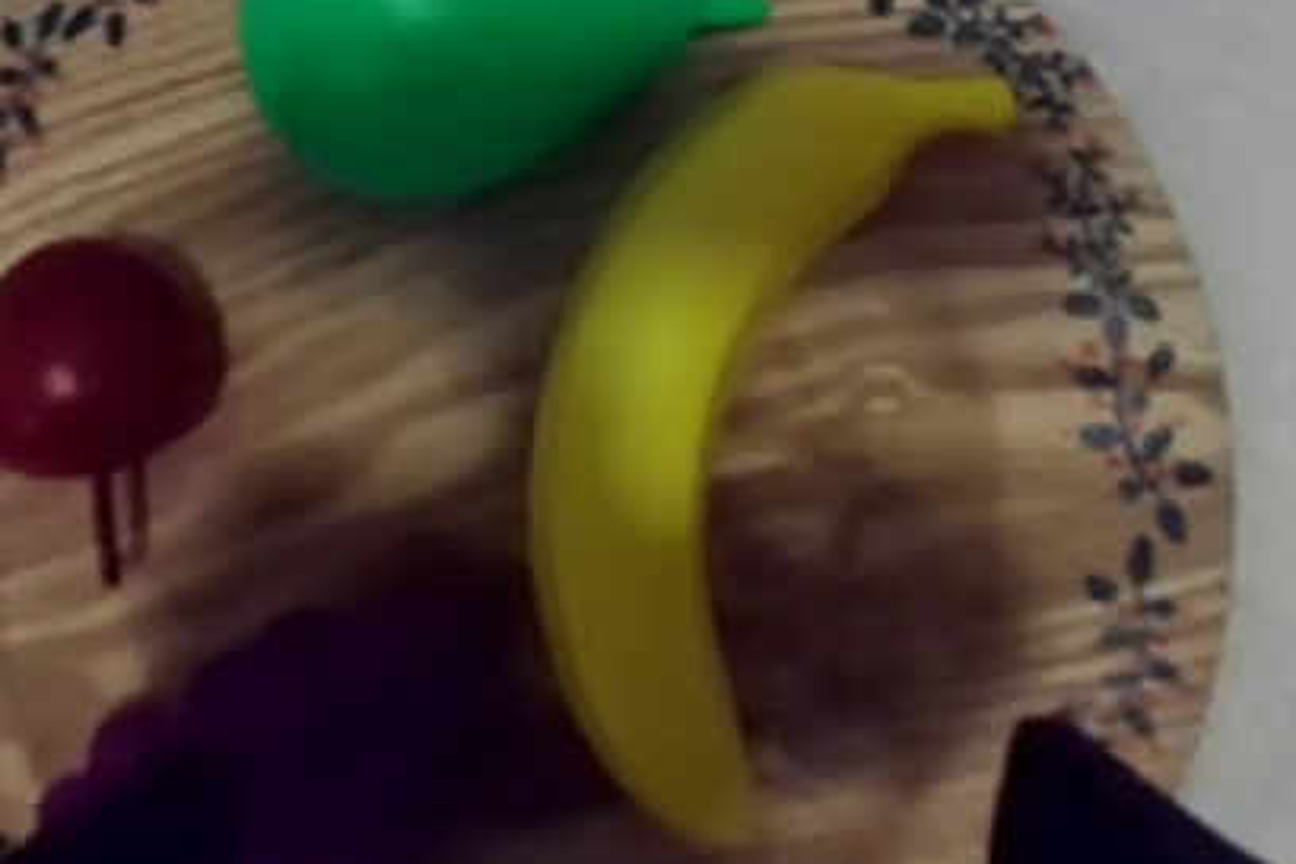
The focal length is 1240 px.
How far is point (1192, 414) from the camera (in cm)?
22.1
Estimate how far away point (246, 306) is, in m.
0.23
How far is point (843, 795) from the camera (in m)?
0.24
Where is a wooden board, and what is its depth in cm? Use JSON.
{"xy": [973, 522], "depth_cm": 22.9}
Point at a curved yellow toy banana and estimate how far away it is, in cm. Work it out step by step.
Position in the image: (763, 182)
Opposite edges: (594, 744), (844, 71)
Size in pixels = √((844 − 594)² + (744 − 71)²) = 718 px
Actual size ≈ 12.5 cm
Depth = focal length × actual size ÷ size in pixels = 1240 × 12.5 ÷ 718 = 21.6 cm
